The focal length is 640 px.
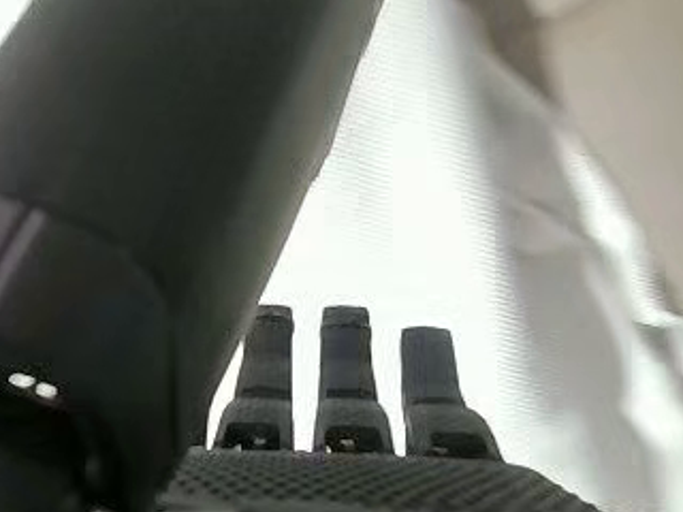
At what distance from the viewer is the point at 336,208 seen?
385 mm

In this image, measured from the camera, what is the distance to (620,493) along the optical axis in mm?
522

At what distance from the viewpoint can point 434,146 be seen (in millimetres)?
406

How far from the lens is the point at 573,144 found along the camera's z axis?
18.53 inches

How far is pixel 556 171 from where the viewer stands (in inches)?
18.44

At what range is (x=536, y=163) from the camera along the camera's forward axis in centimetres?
46.3

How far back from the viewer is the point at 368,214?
39.2 cm

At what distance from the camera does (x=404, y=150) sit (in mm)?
397

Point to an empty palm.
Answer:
(417,506)
